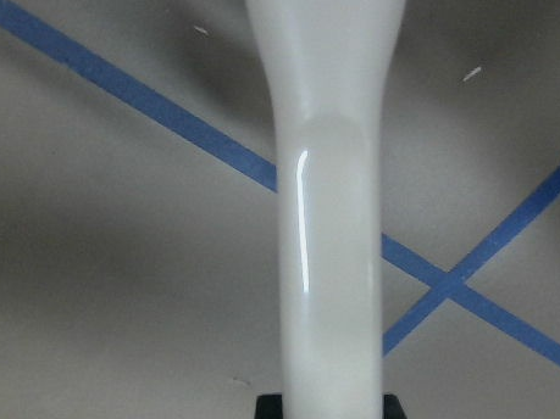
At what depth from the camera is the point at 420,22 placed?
7.57 inches

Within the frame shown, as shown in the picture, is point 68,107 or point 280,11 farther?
point 68,107

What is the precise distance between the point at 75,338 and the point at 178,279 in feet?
0.20

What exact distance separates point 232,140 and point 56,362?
0.14 m

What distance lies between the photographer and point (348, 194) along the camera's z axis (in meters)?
0.12

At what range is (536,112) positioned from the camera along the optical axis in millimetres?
210

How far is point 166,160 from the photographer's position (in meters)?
0.21

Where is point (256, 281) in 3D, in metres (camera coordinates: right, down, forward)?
(-0.010, 0.032, 0.246)

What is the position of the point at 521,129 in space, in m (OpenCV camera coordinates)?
(0.091, -0.030, 0.213)

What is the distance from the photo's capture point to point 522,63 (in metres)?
0.20

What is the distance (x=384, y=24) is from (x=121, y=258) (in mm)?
158

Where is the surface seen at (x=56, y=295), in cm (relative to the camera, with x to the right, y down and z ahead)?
(-9.7, 3.7, 24.6)

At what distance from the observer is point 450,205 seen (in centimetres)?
22.9

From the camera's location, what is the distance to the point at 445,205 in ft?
0.75

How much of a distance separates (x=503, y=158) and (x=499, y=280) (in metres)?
0.06

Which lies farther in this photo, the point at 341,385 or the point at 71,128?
the point at 71,128

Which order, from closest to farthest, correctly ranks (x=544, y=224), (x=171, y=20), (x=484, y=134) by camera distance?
(x=171, y=20) → (x=484, y=134) → (x=544, y=224)

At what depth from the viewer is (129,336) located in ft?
0.85

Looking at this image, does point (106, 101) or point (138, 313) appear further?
point (138, 313)

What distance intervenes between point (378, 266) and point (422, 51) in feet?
0.33

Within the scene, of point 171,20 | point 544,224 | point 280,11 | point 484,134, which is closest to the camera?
point 280,11

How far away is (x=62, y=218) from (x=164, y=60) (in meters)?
0.08

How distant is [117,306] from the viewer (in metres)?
0.25
